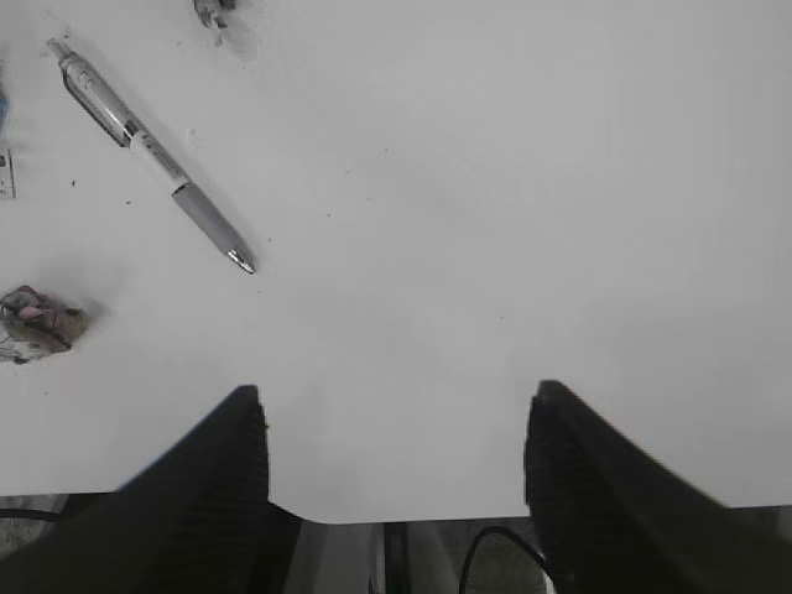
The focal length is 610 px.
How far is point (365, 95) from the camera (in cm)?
30.9
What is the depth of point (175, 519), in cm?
7.5
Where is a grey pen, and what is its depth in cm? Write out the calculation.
Position in the image: (83, 81)
Opposite edges: (47, 42), (252, 272)
Span in the image = √((252 - 47)² + (272 - 42)²) = 308 px
Real span ≈ 15.0 cm
Distance = focal length × real span / span in the image = 610 × 15.0 / 308 = 29.7 cm
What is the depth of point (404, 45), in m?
0.306
